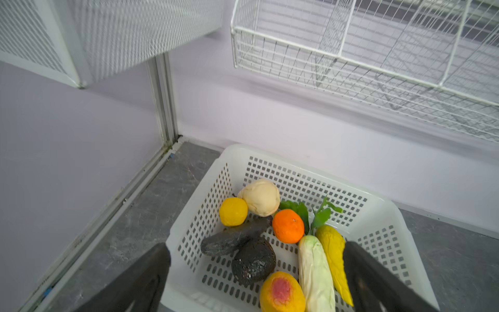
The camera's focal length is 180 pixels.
TCP correction for the white perforated basket @ (x=201, y=287) ... 8.1 centimeters left, 22.3 centimeters down
hand lateral shift for the yellow fruit @ (x=232, y=212) ... 3.4 centimeters left
hand lateral shift for the food @ (x=260, y=195) ... 1.9 centimeters right
axial distance tip to the food @ (x=260, y=195) ... 20.9 centimeters
jaw tips to the yellow fruit @ (x=232, y=212) forward along the gripper's pointing direction ... 18.8 centimeters
